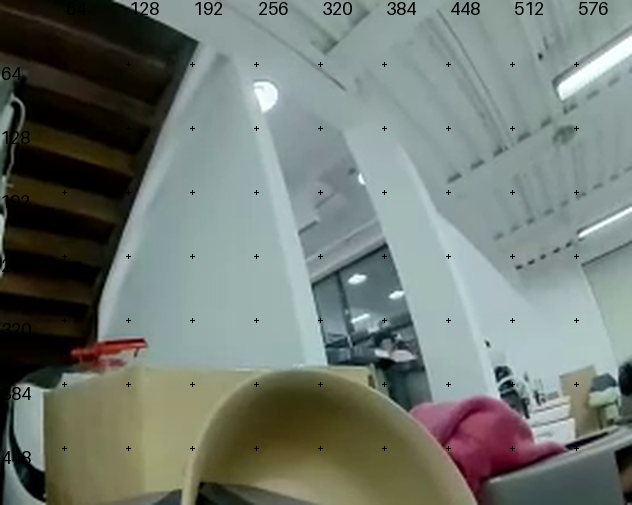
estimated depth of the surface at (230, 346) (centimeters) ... 107.5
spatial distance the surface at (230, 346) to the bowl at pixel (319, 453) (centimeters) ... 100.3
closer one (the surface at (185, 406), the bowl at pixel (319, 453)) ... bowl at pixel (319, 453)
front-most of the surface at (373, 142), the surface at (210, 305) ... surface at (210, 305)
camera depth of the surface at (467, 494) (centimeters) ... 13.4
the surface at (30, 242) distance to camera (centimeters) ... 134.0
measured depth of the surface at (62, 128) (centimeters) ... 133.3
